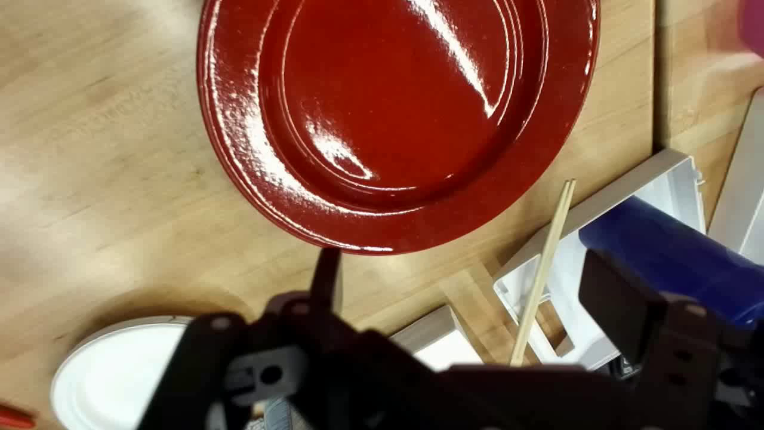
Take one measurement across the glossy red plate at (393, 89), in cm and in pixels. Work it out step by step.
True span ~ 25.0 cm
Edge pixels: (205, 128), (572, 128)
Span in pixels = 572 - 205 = 367 px
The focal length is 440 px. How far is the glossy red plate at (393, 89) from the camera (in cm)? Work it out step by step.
Depth = focal length * true span / span in pixels = 440 * 25.0 / 367 = 30.0 cm
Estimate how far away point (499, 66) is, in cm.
30.6
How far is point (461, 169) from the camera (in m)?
0.339
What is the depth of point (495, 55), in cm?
30.1
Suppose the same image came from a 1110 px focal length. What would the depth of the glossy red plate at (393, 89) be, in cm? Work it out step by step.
Depth = focal length * true span / span in pixels = 1110 * 25.0 / 367 = 75.6 cm
